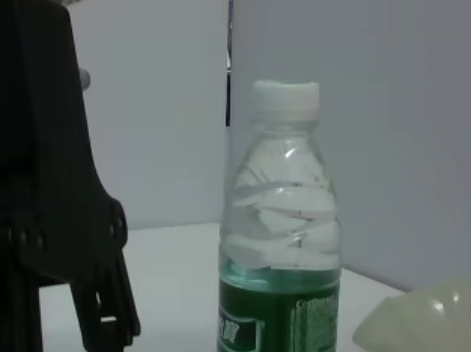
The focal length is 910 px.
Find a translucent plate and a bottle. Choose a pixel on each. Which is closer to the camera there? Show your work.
Translucent plate: at (464, 346), depth ≈ 51.1 cm
Bottle: at (280, 224), depth ≈ 41.8 cm
Compare the depths: 41.8 < 51.1
Closer to the camera: bottle
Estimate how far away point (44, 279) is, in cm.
30.8
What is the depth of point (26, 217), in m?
0.299
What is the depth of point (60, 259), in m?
0.312
